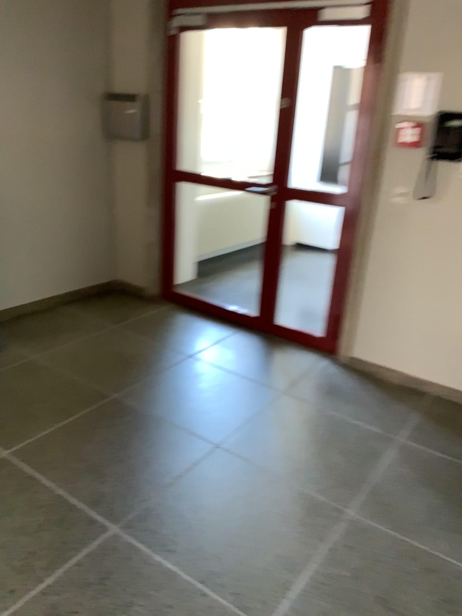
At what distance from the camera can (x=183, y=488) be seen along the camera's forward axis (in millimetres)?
2221

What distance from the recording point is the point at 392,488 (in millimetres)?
2307

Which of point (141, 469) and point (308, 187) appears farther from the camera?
point (308, 187)

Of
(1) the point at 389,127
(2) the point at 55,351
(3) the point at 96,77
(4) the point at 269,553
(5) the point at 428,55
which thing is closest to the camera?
(4) the point at 269,553

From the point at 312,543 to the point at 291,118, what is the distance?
2536mm

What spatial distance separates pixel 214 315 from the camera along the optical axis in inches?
162

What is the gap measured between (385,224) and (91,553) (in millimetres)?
2377

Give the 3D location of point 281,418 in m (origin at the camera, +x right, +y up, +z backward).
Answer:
(0.28, -0.64, -2.79)

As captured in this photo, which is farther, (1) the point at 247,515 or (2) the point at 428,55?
(2) the point at 428,55

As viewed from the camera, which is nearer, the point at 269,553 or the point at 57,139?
the point at 269,553

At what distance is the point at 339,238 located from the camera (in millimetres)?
3287

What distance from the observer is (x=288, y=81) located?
3303 mm

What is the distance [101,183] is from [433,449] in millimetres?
3229

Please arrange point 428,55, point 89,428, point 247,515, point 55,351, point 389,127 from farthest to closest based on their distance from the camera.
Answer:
point 55,351 > point 389,127 > point 428,55 > point 89,428 > point 247,515

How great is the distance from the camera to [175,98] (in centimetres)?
394

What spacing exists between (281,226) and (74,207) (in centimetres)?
168

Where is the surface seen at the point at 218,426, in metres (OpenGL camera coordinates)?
(-0.06, -0.65, -2.69)

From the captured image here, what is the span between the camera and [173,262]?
181 inches

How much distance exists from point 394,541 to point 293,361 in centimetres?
156

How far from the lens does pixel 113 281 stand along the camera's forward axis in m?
4.50

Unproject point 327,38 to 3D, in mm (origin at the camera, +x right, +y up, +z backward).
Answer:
(582, 1575, -3092)

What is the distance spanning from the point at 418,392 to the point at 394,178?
129 cm

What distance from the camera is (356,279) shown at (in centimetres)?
334
